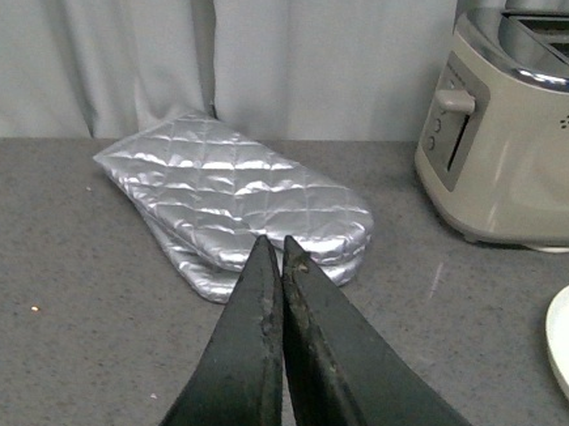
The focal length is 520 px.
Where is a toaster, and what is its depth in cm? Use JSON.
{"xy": [527, 144], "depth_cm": 42.5}
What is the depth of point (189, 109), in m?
0.622
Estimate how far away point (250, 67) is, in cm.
58.0
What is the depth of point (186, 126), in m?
0.593
